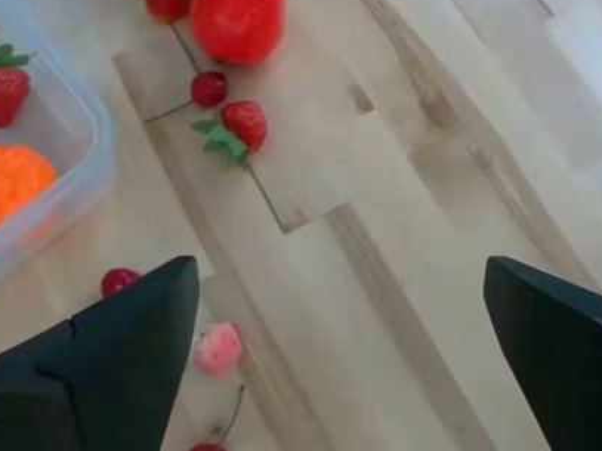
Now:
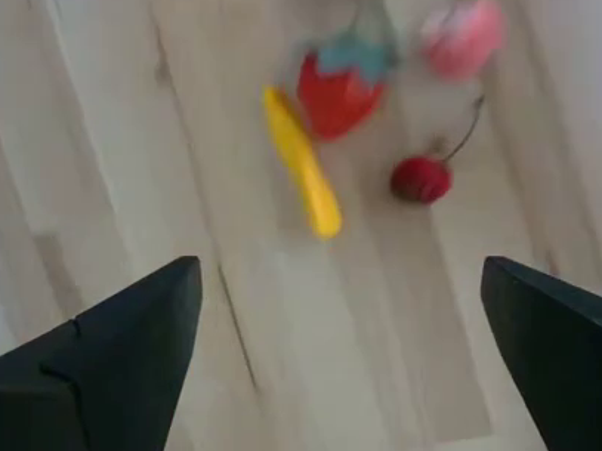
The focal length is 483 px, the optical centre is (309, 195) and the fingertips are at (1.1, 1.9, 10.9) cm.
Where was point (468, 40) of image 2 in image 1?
[212, 354]
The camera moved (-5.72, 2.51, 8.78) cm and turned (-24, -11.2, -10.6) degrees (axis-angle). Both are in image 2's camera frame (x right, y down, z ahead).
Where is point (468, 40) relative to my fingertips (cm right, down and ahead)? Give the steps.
Match in image 1: (212, 354)
Lens distortion: small
Without the rotation = (212, 354) rotated by (24, 11.2, 10.6) degrees = (303, 135)
Parallax in x = 303 − 468 = -165 px
Pixels from centre = 303 − 309 = -6 px
Depth = (focal length × move right − pixels from centre × move ahead) ÷ parallax = (483 × (-5.72) − (-6) × 8.78) ÷ (-165) = (-2762.76 − (-52.68)) ÷ (-165) = -2710.08 ÷ (-165) = 16.4 cm
Right of the camera = (x − centre x) × depth ÷ focal length = (468 − 309) × 16.4 ÷ 483 = 5.4 cm
Down from the camera = (y − centre y) × depth ÷ focal length = (40 − 195) × 16.4 ÷ 483 = -5.3 cm
Offset = (right, down, depth) − fingertips = (5.4, -5.3, 16.4) − (1.1, 1.9, 10.9) = (4.3, -7.2, 5.5) cm
Between the fingers? no
